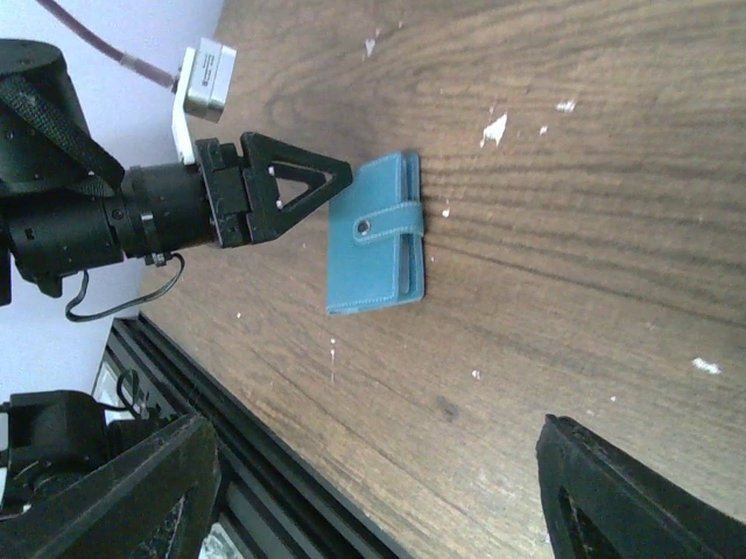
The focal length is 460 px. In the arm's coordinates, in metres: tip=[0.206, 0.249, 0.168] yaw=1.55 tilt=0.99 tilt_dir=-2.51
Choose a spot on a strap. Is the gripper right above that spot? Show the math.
Strap: at (19, 93)
Going straight down, the gripper lands at: (612, 429)
Offset right in the image ≈ -0.167 m
Offset up in the image ≈ 0.145 m
Image right, in the arm's axes = (cos(yaw), sin(yaw)) = (cos(1.55), sin(1.55)) = (0.021, 1.000)
Image up, in the arm's axes = (-sin(yaw), cos(yaw)) = (-1.000, 0.021)
Move = offset right × image right + offset up × image up = -0.167 × (0.021, 1.000) + 0.145 × (-1.000, 0.021) = (-0.149, -0.164) m
Goal = tip + move = (0.206, 0.249) + (-0.149, -0.164) = (0.057, 0.085) m
Length of the move = √((-0.149)² + (-0.164)²) = 0.222 m
Lined up (within 0.02 m)? 0.222 ≥ 0.02, so no
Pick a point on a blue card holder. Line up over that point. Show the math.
Blue card holder: at (377, 226)
Going straight down, the gripper lands at: (612, 429)
Offset right in the image ≈ -0.121 m
Offset up in the image ≈ 0.125 m
Image right, in the arm's axes = (cos(yaw), sin(yaw)) = (cos(1.55), sin(1.55)) = (0.021, 1.000)
Image up, in the arm's axes = (-sin(yaw), cos(yaw)) = (-1.000, 0.021)
Move = offset right × image right + offset up × image up = -0.121 × (0.021, 1.000) + 0.125 × (-1.000, 0.021) = (-0.128, -0.118) m
Goal = tip + move = (0.206, 0.249) + (-0.128, -0.118) = (0.078, 0.131) m
Length of the move = √((-0.128)² + (-0.118)²) = 0.174 m
Lined up before the move (within 0.02 m)? 0.174 ≥ 0.02, so no
